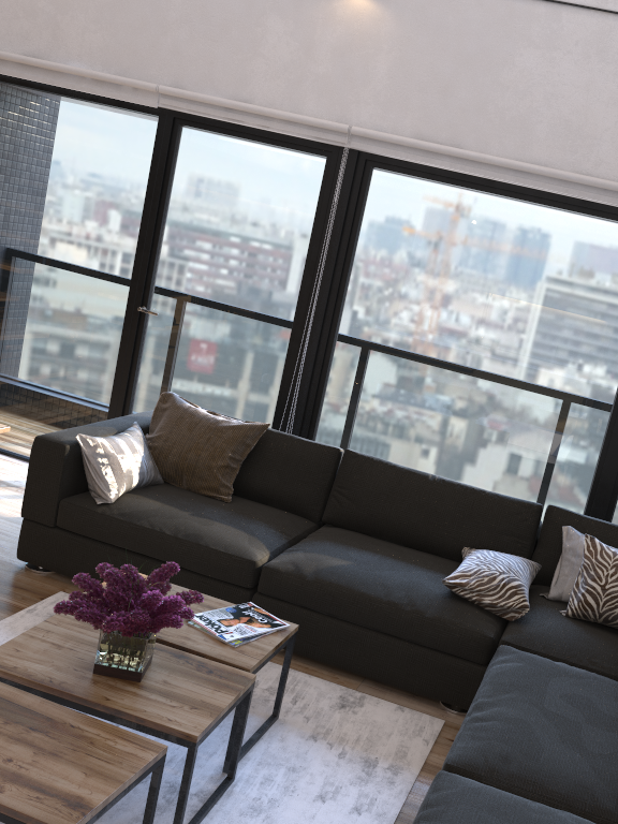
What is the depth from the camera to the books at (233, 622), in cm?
310.1
